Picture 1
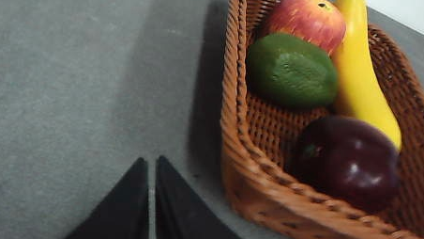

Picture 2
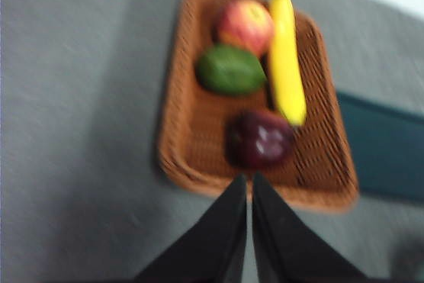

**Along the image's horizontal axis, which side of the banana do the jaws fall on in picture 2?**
left

